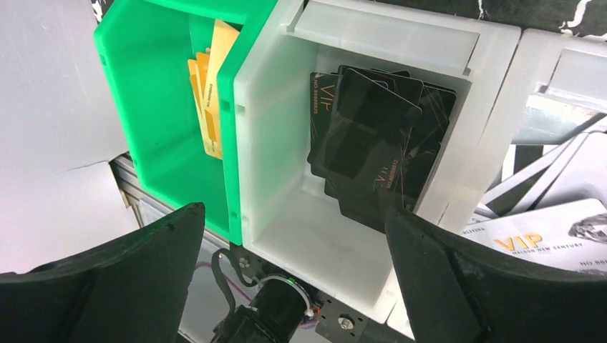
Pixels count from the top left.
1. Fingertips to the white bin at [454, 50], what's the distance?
10.4 cm
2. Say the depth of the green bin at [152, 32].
23.3 cm
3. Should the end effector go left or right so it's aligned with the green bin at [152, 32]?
Left
